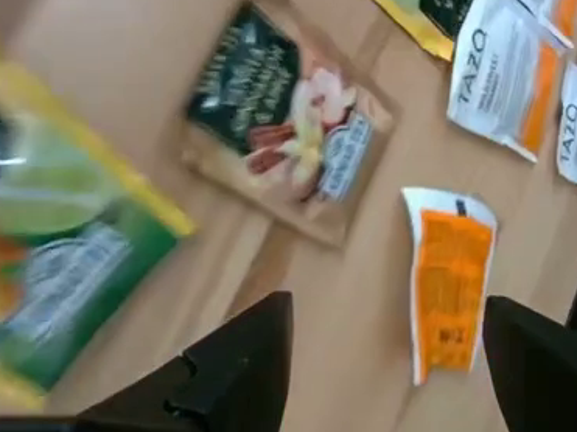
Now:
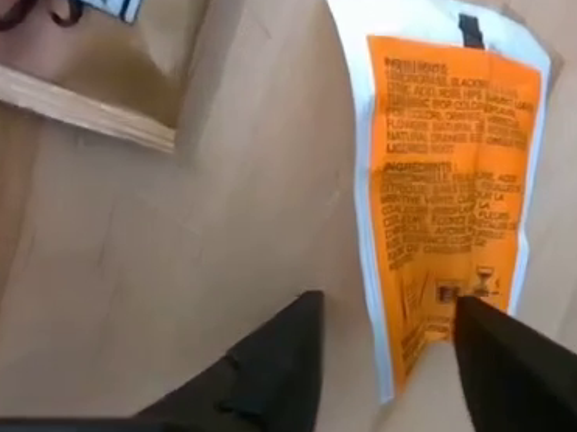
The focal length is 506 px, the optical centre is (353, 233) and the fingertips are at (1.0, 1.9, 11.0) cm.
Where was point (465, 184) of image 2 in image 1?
[456, 280]
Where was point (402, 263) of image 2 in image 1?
[426, 315]
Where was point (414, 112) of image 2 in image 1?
[437, 244]
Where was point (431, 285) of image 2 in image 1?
[437, 330]
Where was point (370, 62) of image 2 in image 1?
[421, 221]
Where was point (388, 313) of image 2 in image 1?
[421, 338]
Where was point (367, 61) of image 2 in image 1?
[420, 220]
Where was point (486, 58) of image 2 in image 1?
[467, 220]
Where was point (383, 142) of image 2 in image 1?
[424, 256]
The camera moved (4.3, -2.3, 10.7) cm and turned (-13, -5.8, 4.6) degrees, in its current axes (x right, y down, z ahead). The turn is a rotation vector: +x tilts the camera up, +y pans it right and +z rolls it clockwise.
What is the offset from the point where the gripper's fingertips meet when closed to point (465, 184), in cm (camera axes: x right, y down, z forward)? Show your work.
In image 1: (456, 280)
Lens distortion: small
Corrected for the turn = (456, 280) rotated by (13, 5.8, -4.6) degrees = (511, 154)
Parallax in x = 511 - 465 = 46 px
Pixels from centre = 511 - 353 = 158 px
Depth = (focal length * move right - pixels from centre * move ahead) / parallax = (506 * 4.3 - 158 * 10.7) / 46 = (2175.8 - 1690.6) / 46 = 485.2 / 46 = 10.5 cm
Right of the camera = (x - centre x) * depth / focal length = (465 - 353) * 10.5 / 506 = 2.3 cm
Down from the camera = (y - centre y) * depth / focal length = (184 - 233) * 10.5 / 506 = -1.0 cm
From the fingertips = (right, down, depth) - fingertips = (2.3, -1.0, 10.5) - (1.0, 1.9, 11.0) = (1.3, -2.9, -0.5) cm
Between the fingers? no
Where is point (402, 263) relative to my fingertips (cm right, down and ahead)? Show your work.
In image 1: (426, 315)
Lens distortion: small
Corrected for the turn = (426, 315) rotated by (13, 5.8, -4.6) degrees = (480, 192)
Parallax in x = 480 - 402 = 78 px
Pixels from centre = 480 - 353 = 127 px
Depth = (focal length * move right - pixels from centre * move ahead) / parallax = (506 * 4.3 - 127 * 10.7) / 78 = (2175.8 - 1358.9) / 78 = 816.9 / 78 = 10.5 cm
Right of the camera = (x - centre x) * depth / focal length = (402 - 353) * 10.5 / 506 = 1.0 cm
Down from the camera = (y - centre y) * depth / focal length = (263 - 233) * 10.5 / 506 = 0.6 cm
From the fingertips = (right, down, depth) - fingertips = (1.0, 0.6, 10.5) - (1.0, 1.9, 11.0) = (0.0, -1.3, -0.5) cm
Between the fingers? maybe
